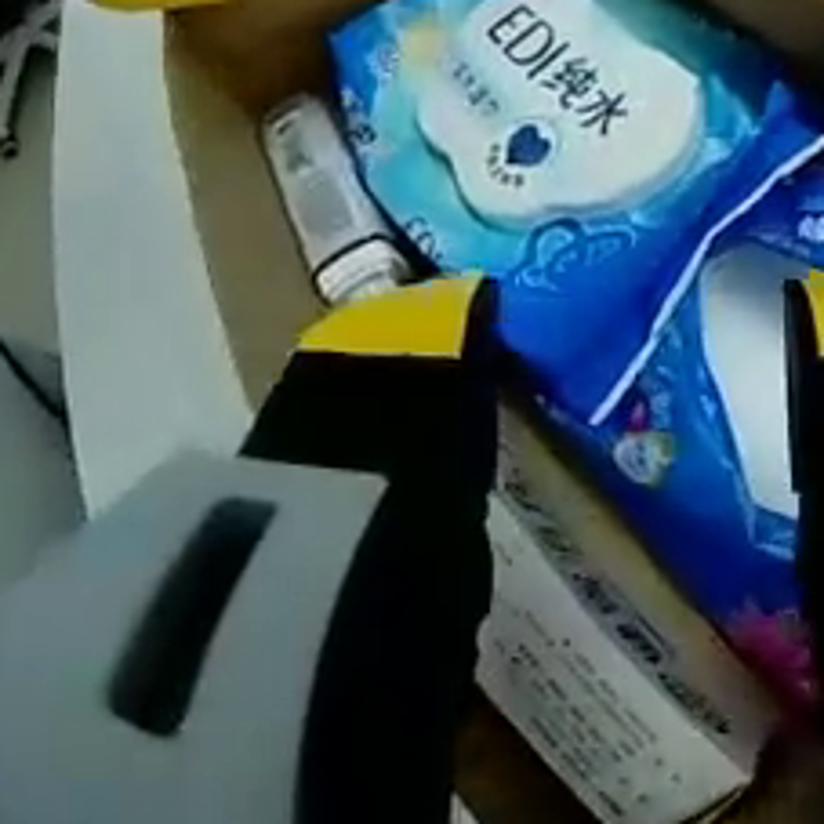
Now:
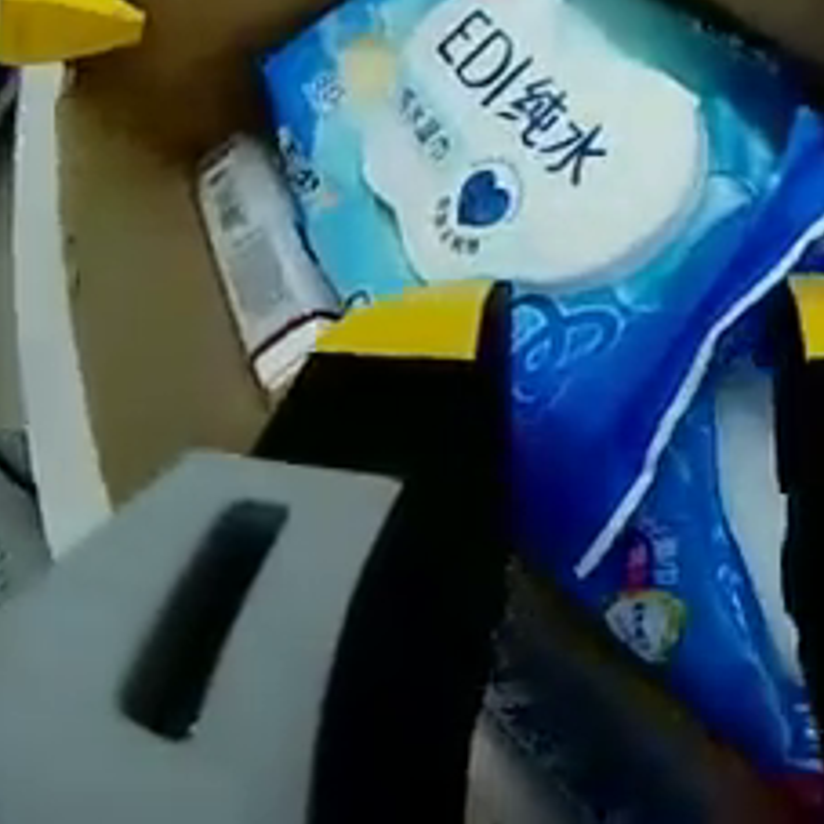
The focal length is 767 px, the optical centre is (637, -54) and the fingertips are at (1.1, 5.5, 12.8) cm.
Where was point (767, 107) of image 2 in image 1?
[750, 82]
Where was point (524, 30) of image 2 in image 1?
[562, 22]
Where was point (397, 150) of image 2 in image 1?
[450, 109]
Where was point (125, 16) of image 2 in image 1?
out of view
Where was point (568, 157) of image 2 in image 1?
[597, 116]
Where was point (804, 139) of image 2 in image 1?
[776, 106]
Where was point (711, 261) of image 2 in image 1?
[703, 193]
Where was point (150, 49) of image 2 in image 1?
[233, 12]
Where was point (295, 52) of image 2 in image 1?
[358, 29]
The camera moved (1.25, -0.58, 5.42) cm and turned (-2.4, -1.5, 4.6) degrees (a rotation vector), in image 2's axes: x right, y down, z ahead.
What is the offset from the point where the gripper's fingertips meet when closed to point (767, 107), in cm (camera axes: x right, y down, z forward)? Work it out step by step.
In image 1: (750, 82)
Lens distortion: small
Without the rotation = (750, 82) rotated by (2.4, 1.5, -4.6) degrees = (779, 39)
Parallax in y = 39 - 107 = -68 px
Pixels from centre = 39 - (-54) = 93 px
Depth = (focal length · move down - pixels from centre · move ahead) / parallax = (767 · (-0.58) - 93 · 5.42) / (-68) = (-444.86 - 504.06) / (-68) = -948.92 / (-68) = 14.0 cm
Right of the camera = (x - centre x) · depth / focal length = (767 - 637) · 14.0 / 767 = 2.4 cm
Down from the camera = (y - centre y) · depth / focal length = (107 - (-54)) · 14.0 / 767 = 2.9 cm
Offset = (right, down, depth) - fingertips = (2.4, 2.9, 14.0) - (1.1, 5.5, 12.8) = (1.3, -2.6, 1.2) cm
If I closed now, would that point be between the fingertips? no
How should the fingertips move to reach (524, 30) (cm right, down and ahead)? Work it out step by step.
In image 1: (562, 22)
Lens distortion: small
Without the rotation = (562, 22) rotated by (2.4, 1.5, -4.6) degrees = (587, -5)
Parallax in x = 587 - 524 = 63 px
Pixels from centre = 587 - 637 = -50 px
Depth = (focal length · move right - pixels from centre · move ahead) / parallax = (767 · 1.25 - (-50) · 5.42) / 63 = (958.75 - (-271)) / 63 = 1229.75 / 63 = 19.5 cm
Right of the camera = (x - centre x) · depth / focal length = (524 - 637) · 19.5 / 767 = -2.9 cm
Down from the camera = (y - centre y) · depth / focal length = (30 - (-54)) · 19.5 / 767 = 2.1 cm
Offset = (right, down, depth) - fingertips = (-2.9, 2.1, 19.5) - (1.1, 5.5, 12.8) = (-4.0, -3.4, 6.7) cm
If I closed now, would that point be between the fingertips? no
